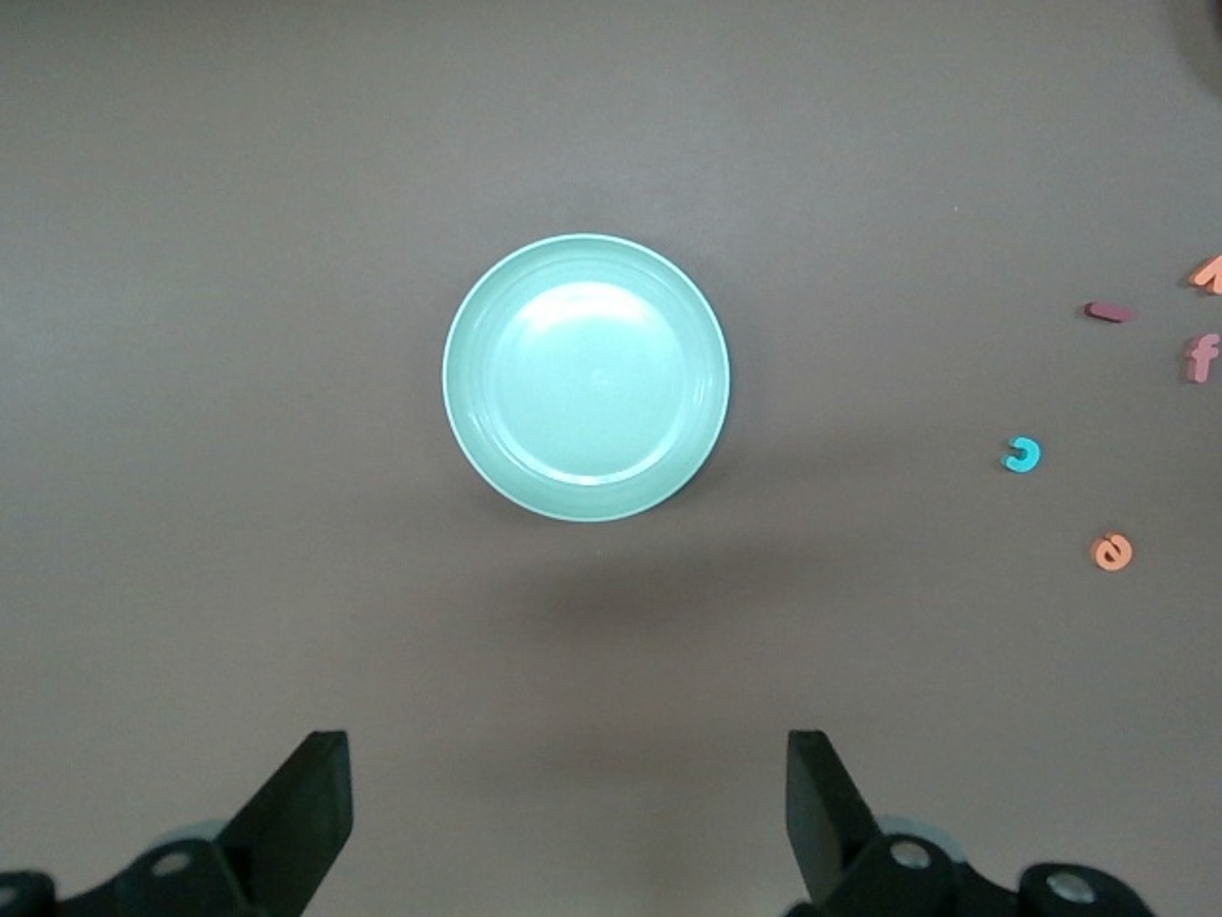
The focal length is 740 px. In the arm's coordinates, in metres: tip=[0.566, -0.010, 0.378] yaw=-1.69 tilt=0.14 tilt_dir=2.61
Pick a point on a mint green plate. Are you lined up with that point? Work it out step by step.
Mint green plate: pixel (587, 363)
Spot straight below the gripper: (632, 440)
Offset right in the image ≈ -0.032 m
Offset up in the image ≈ 0.055 m
Image right, in the arm's axes = (cos(yaw), sin(yaw)) = (cos(-1.69), sin(-1.69)) = (-0.119, -0.993)
Image up, in the arm's axes = (-sin(yaw), cos(yaw)) = (0.993, -0.119)
Move = offset right * image right + offset up * image up = -0.032 * (-0.119, -0.993) + 0.055 * (0.993, -0.119) = (0.058, 0.025) m
Target = tip + move = (0.566, -0.010) + (0.058, 0.025) = (0.624, 0.015) m
Distance to move = sqrt(0.058^2 + 0.025^2) = 0.063 m
Lined up (within 0.02 m)? 0.063 >= 0.02, so no
